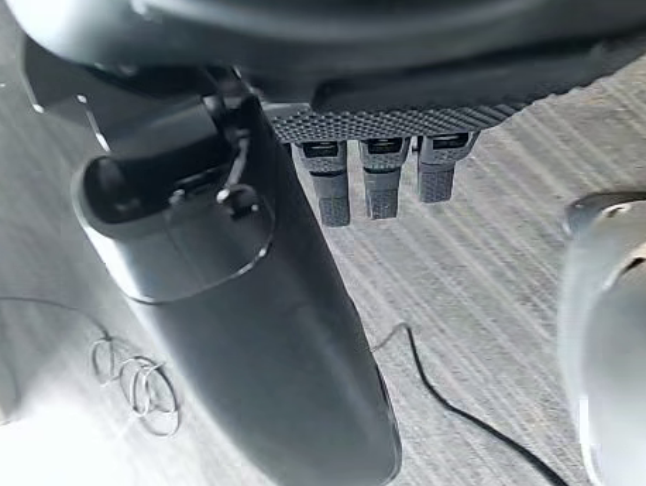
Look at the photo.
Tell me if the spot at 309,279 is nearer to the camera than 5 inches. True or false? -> true
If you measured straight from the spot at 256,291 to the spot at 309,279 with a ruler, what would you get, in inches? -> 0.3
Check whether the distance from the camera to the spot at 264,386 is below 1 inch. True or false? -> false
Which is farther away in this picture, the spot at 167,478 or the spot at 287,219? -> spot at 167,478
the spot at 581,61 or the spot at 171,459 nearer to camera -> spot at 581,61
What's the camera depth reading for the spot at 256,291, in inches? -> 2.4
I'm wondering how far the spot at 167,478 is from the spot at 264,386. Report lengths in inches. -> 48.9
